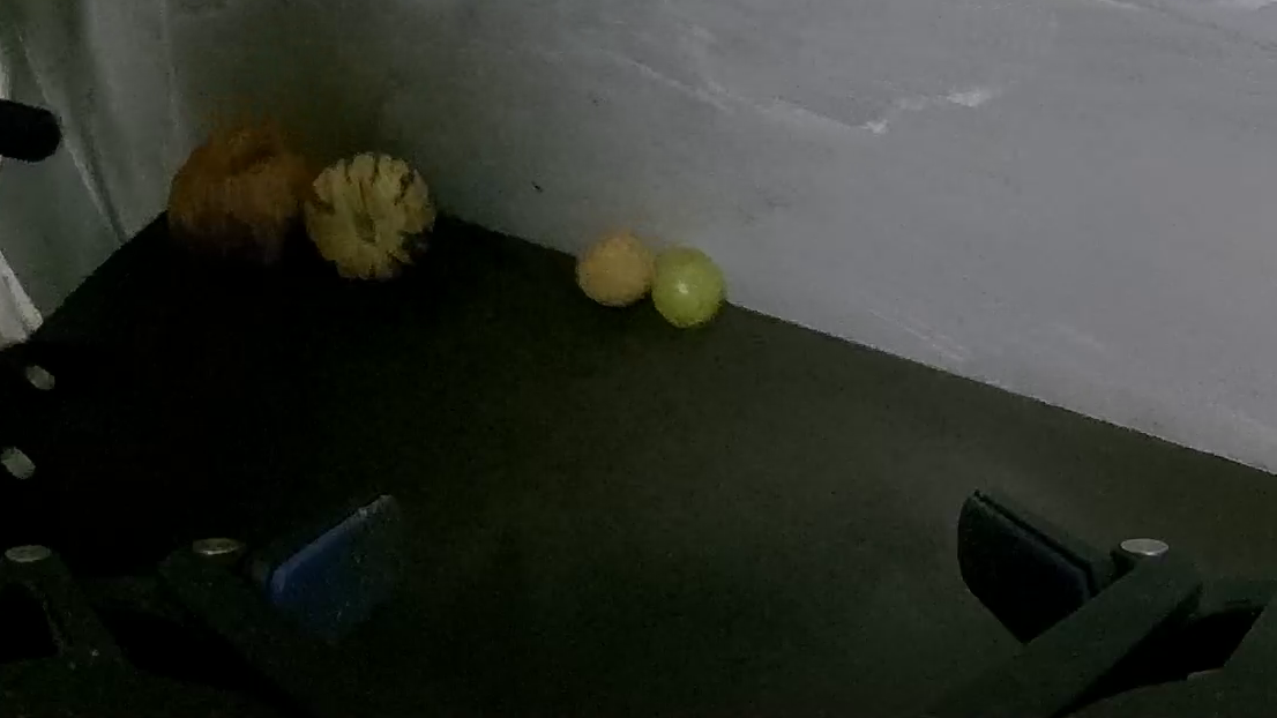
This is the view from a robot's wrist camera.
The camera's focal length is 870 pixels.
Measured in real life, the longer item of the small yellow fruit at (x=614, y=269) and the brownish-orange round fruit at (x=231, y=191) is the brownish-orange round fruit.
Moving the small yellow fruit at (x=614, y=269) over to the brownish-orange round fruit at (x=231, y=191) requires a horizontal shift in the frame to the left.
